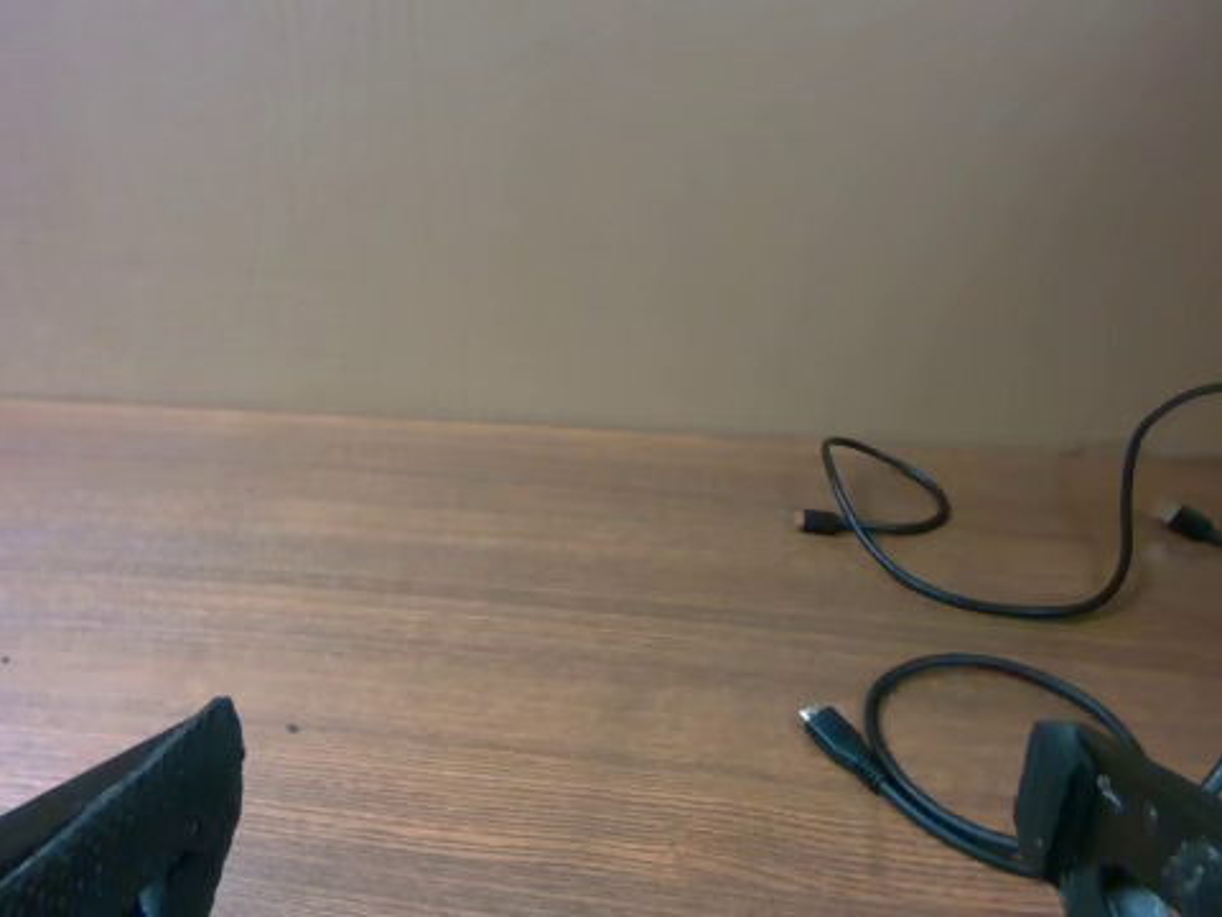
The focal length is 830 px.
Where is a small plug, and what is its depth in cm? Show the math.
Pixel: (831, 729)
Edge pixels: (808, 708), (882, 781)
Span in pixels = √((882 - 808)² + (781 - 708)²) = 104 px
True span ≈ 4.1 cm
Depth = focal length · true span / span in pixels = 830 · 4.1 / 104 = 32.7 cm
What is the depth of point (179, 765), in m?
0.08
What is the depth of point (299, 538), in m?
0.49
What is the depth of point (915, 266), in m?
0.57
